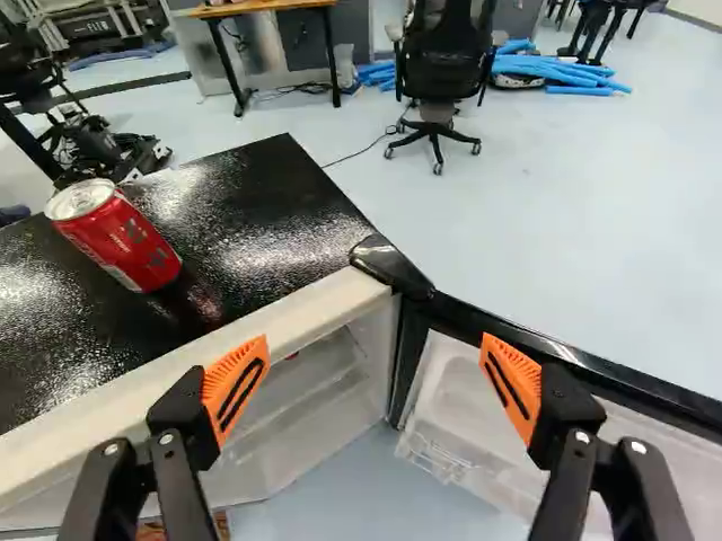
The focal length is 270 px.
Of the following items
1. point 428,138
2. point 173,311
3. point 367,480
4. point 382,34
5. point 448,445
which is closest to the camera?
point 173,311

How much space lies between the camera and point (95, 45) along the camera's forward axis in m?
3.352

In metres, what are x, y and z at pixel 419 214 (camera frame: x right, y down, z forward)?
(0.273, -0.390, 1.548)

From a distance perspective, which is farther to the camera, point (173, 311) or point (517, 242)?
point (517, 242)

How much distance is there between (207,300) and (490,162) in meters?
2.011

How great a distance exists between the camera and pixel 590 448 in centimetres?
10.0

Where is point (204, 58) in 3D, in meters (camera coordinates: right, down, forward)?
(-1.507, -2.030, 2.372)

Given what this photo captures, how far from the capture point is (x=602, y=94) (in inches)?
95.57

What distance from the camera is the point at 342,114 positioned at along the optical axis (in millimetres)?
2317

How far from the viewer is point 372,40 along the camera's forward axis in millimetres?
2502

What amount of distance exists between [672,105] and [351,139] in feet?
9.853

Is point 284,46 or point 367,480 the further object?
point 284,46

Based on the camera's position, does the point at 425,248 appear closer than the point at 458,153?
Yes

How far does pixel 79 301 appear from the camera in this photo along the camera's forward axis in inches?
10.97

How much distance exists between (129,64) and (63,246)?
4908 mm

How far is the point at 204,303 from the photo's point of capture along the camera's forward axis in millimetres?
276

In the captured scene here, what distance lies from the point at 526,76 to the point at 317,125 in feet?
6.730

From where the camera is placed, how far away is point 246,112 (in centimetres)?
238.5

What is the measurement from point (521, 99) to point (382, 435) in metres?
2.957

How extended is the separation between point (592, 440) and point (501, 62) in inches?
136.01

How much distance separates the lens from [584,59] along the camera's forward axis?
8.212ft

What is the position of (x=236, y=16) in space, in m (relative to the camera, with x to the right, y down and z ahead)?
(-1.043, -2.053, 2.011)

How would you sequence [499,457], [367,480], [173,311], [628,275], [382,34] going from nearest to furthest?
[173,311], [499,457], [367,480], [628,275], [382,34]
